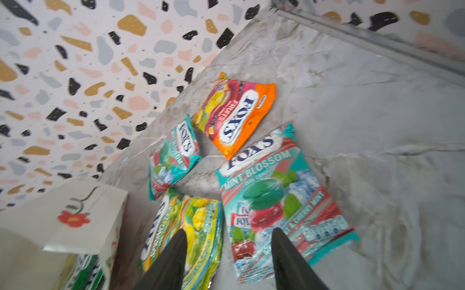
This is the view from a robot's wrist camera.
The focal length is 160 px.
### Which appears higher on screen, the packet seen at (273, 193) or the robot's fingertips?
The packet seen at (273, 193)

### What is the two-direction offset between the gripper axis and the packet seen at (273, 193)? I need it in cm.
5.5 cm right; 4.8 cm down

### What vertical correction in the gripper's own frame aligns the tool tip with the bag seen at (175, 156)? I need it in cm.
8.1 cm down

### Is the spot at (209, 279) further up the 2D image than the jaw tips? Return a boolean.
False

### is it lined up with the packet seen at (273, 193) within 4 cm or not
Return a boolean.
False

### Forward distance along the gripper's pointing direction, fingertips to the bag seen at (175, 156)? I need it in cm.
22.2 cm

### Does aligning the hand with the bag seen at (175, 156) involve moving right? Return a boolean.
False

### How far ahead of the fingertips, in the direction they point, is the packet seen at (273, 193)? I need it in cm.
8.4 cm

